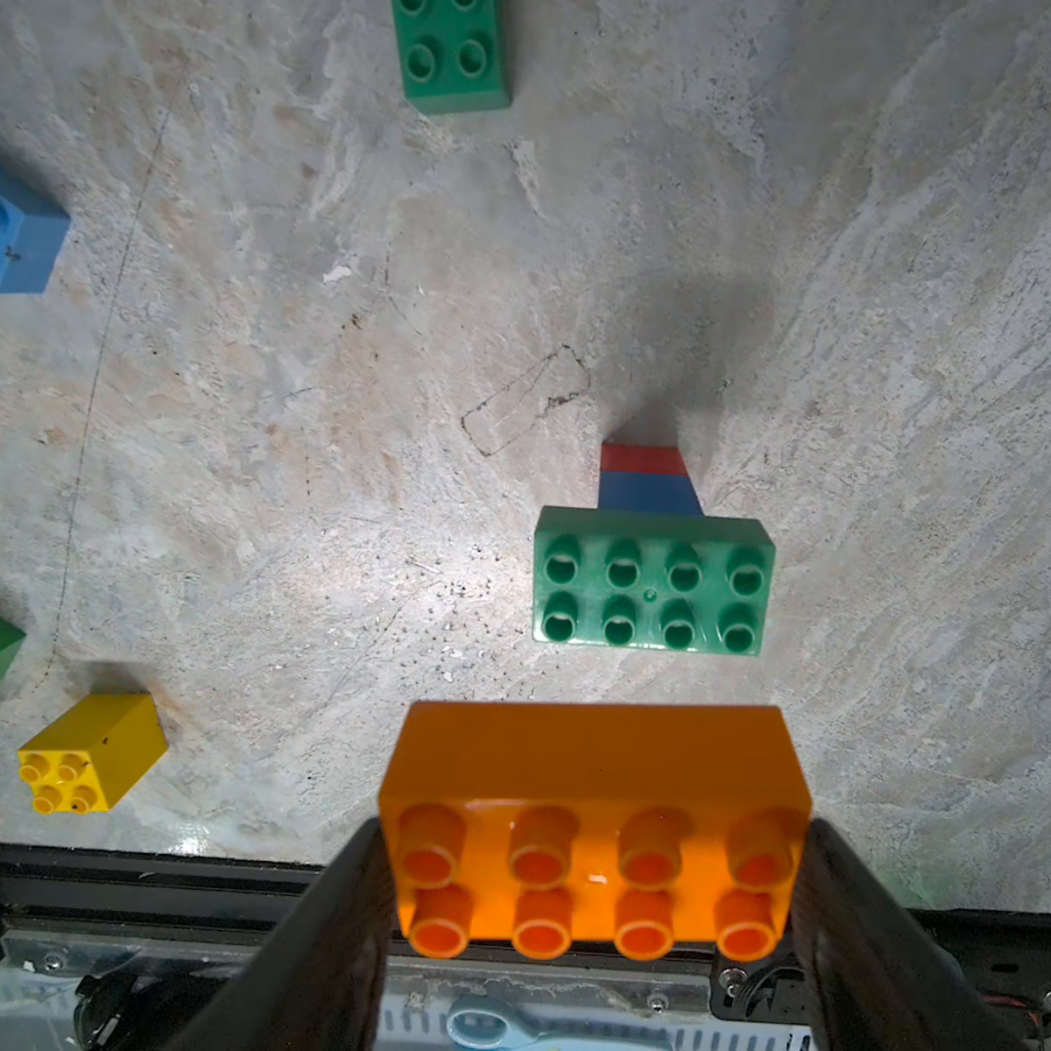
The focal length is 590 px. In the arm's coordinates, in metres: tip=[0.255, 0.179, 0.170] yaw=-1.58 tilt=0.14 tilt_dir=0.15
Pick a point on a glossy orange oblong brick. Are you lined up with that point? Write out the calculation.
Glossy orange oblong brick: at (598, 781)
Spot straight below the gripper: (592, 856)
Gap right in the picture ≈ 0.001 m
Gap up in the picture ≈ 0.016 m
Picture right, in the arm's axes = (cos(yaw), sin(yaw)) = (cos(-1.58), sin(-1.58)) = (-0.009, -1.000)
Picture up, in the arm's axes = (-sin(yaw), cos(yaw)) = (1.000, -0.009)
Move = gap right * picture right + gap up * picture up = 0.001 * (-0.009, -1.000) + 0.016 * (1.000, -0.009) = (0.016, -0.001) m
New position = tip + move = (0.255, 0.179) + (0.016, -0.001) = (0.271, 0.178) m
Length of the move = sqrt(0.016^2 + (-0.001)^2) = 0.016 m
Lined up (within 0.02 m)? 0.016 < 0.02, so yes
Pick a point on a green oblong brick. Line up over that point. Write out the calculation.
Green oblong brick: at (652, 583)
Spot straight below the gripper: (592, 856)
Gap right in the picture ≈ 0.014 m
Gap up in the picture ≈ 0.013 m
Picture right, in the arm's axes = (cos(yaw), sin(yaw)) = (cos(-1.58), sin(-1.58)) = (-0.009, -1.000)
Picture up, in the arm's axes = (-sin(yaw), cos(yaw)) = (1.000, -0.009)
Move = gap right * picture right + gap up * picture up = 0.014 * (-0.009, -1.000) + 0.013 * (1.000, -0.009) = (0.013, -0.014) m
New position = tip + move = (0.255, 0.179) + (0.013, -0.014) = (0.268, 0.165) m
Length of the move = sqrt(0.013^2 + (-0.014)^2) = 0.019 m
Lined up to begin with (within 0.02 m)? 0.019 < 0.02, so yes
